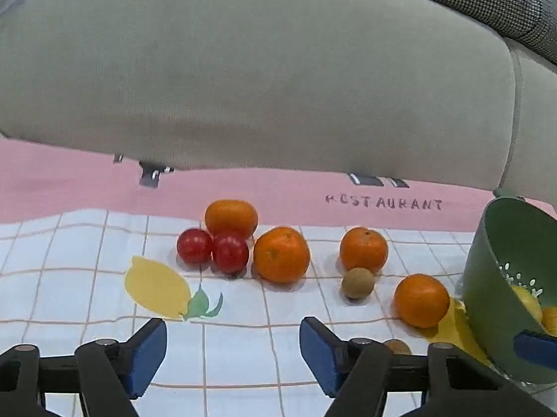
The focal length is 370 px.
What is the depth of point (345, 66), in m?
0.416
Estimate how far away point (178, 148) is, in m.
0.441
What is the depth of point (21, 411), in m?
0.060
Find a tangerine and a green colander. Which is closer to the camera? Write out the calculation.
Tangerine: at (281, 254), depth ~ 28.4 cm
Green colander: at (521, 247), depth ~ 32.1 cm
Depths: 28.4 < 32.1
Answer: tangerine
